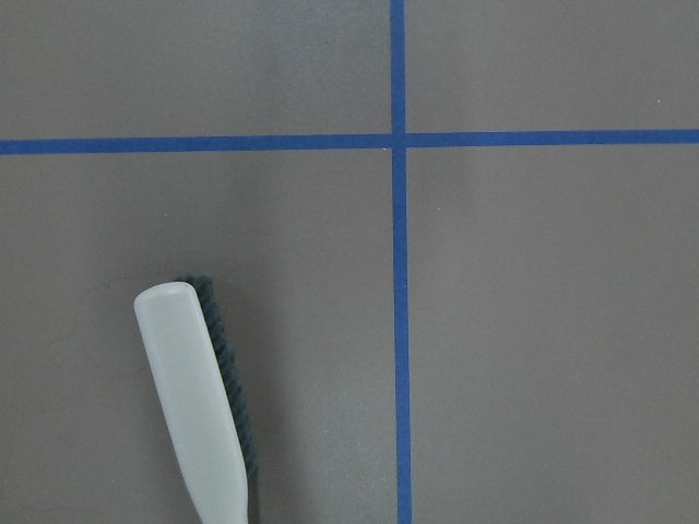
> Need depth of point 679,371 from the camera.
about 361 millimetres
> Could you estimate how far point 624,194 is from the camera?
about 358 millimetres
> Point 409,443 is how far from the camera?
about 359 millimetres
